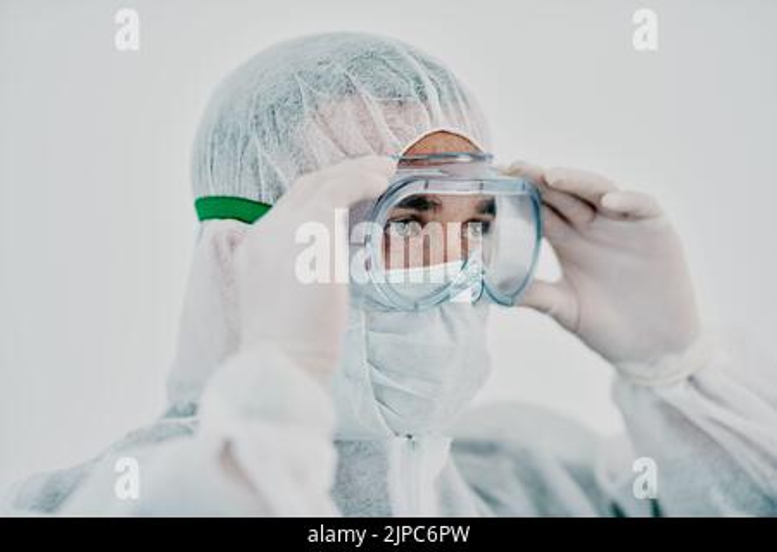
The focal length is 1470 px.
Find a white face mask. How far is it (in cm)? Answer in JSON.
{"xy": [410, 370], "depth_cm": 112.6}
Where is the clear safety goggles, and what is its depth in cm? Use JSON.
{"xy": [451, 233], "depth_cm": 112.4}
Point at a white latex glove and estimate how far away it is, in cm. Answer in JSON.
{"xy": [277, 263], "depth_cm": 101.7}
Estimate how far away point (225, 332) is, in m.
1.105
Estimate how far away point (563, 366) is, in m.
1.283
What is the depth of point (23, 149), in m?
1.178
